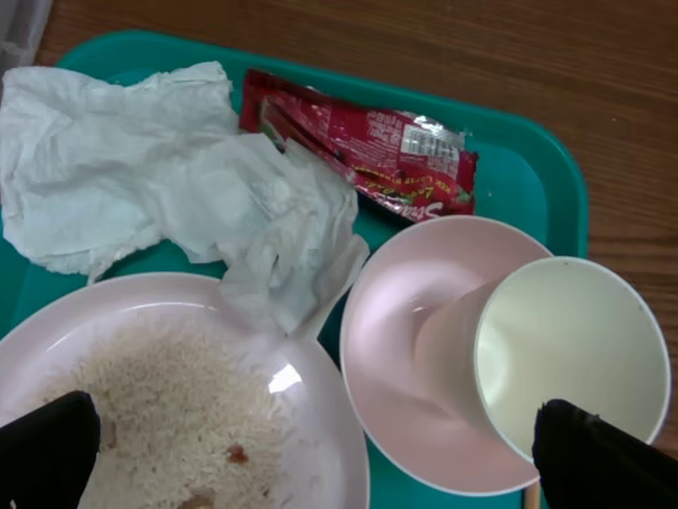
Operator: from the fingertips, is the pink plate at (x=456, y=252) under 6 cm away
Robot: No
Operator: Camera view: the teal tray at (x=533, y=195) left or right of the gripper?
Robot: right
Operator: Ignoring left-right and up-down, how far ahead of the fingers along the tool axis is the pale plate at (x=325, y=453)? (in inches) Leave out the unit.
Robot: 3.2
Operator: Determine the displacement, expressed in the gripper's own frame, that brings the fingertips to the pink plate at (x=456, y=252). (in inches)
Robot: 2.7 right / 1.0 down / 5.2 forward
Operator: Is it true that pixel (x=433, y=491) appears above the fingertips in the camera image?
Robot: No
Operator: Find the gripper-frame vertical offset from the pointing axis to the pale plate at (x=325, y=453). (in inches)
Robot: 4.2 down
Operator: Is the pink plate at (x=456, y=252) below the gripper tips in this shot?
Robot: No
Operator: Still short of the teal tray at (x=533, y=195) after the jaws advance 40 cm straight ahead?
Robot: No
